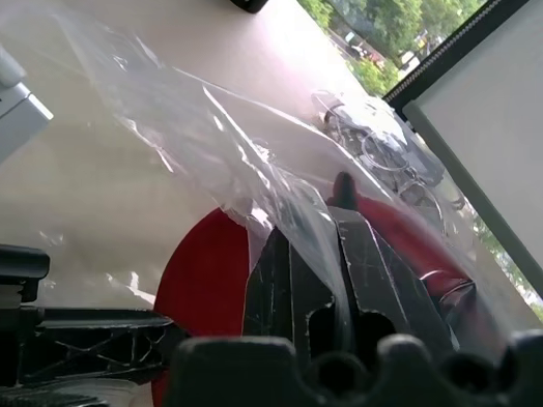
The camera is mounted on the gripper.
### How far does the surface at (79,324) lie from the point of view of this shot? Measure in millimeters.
135 mm

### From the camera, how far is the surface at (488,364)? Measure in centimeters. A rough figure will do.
6 cm

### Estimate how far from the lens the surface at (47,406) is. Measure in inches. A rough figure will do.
3 in

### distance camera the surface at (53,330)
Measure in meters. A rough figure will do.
0.13 m

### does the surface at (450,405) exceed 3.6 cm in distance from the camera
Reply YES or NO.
YES

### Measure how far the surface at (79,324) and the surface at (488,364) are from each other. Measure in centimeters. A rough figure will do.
12 cm

